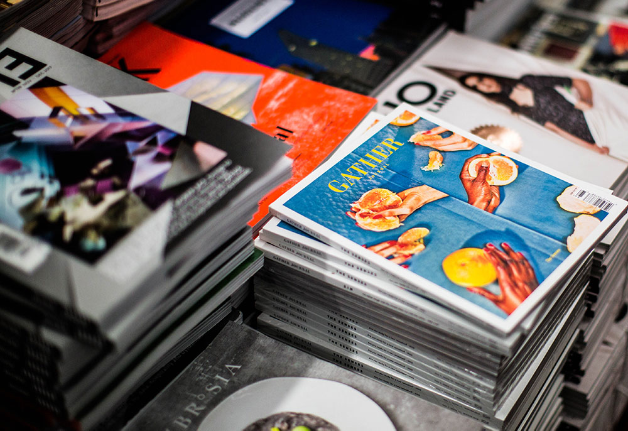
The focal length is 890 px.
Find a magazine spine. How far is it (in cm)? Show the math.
Position in the image: (380, 290)
Opposite edges: (255, 243), (508, 350)
Size in the image = √((508 - 255)² + (350 - 243)²) = 275 px
True size ≈ 24.1 cm
Depth = focal length × true size / size in the image = 890 × 24.1 / 275 = 78.0 cm
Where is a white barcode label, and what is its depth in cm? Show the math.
Position in the image: (592, 198)
Opposite edges: (571, 190), (611, 207)
Size in the image = √((611 - 571)² + (207 - 190)²) = 43 px
True size ≈ 4.1 cm
Depth = focal length × true size / size in the image = 890 × 4.1 / 43 = 84.9 cm
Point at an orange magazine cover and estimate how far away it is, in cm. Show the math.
Position in the image: (246, 96)
Opposite edges: (120, 41), (344, 137)
Size in the image = √((344 - 120)² + (137 - 41)²) = 244 px
True size ≈ 27.4 cm
Depth = focal length × true size / size in the image = 890 × 27.4 / 244 = 99.9 cm
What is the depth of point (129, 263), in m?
0.655
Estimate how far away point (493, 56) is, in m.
1.150
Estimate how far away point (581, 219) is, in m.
0.808
